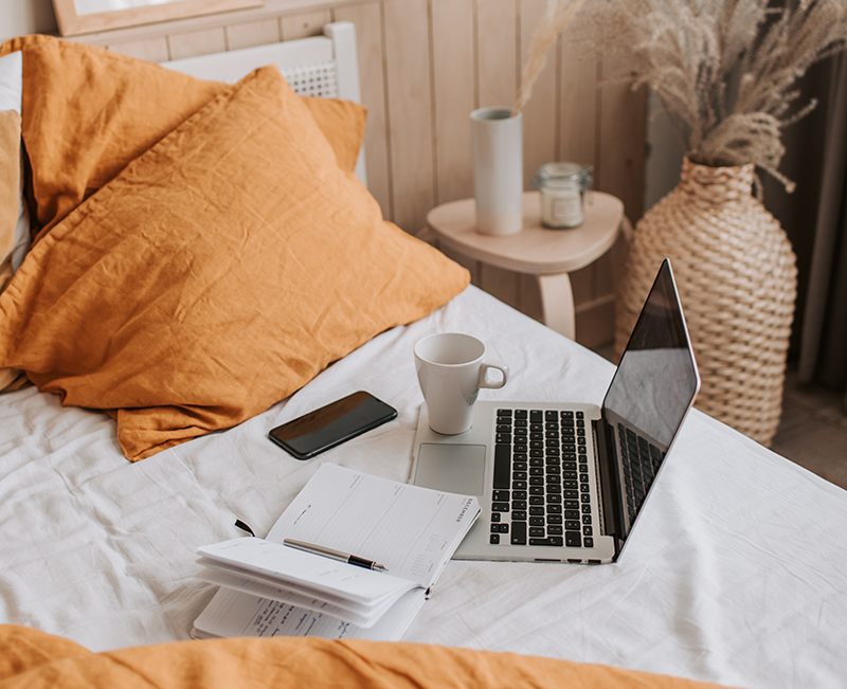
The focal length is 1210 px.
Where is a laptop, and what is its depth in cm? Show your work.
Position in the image: (571, 452)
Opposite edges: (454, 556), (694, 355)
Apparent size = sqrt((694 - 454)**2 + (556 - 355)**2) = 313 px
Actual size ~ 34.7 cm
Depth = focal length * actual size / apparent size = 1210 * 34.7 / 313 = 134.1 cm
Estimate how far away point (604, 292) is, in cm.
276.8
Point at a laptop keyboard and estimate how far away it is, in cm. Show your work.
Position in the image: (541, 479)
Opposite edges: (537, 410), (544, 545)
Apparent size = sqrt((544 - 537)**2 + (545 - 410)**2) = 135 px
Actual size ~ 15.3 cm
Depth = focal length * actual size / apparent size = 1210 * 15.3 / 135 = 137.1 cm
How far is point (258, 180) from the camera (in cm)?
163.3
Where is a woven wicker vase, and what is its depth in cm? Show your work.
Position in the image: (721, 290)
Opposite edges: (687, 161), (761, 442)
Apparent size = sqrt((761 - 687)**2 + (442 - 161)**2) = 291 px
Actual size ~ 50.1 cm
Depth = focal length * actual size / apparent size = 1210 * 50.1 / 291 = 208.3 cm
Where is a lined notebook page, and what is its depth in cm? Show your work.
Position in the image: (379, 521)
Opposite edges: (288, 508), (464, 536)
Apparent size = sqrt((464 - 288)**2 + (536 - 508)**2) = 178 px
Actual size ~ 19.2 cm
Depth = focal length * actual size / apparent size = 1210 * 19.2 / 178 = 130.5 cm
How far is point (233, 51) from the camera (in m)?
2.014
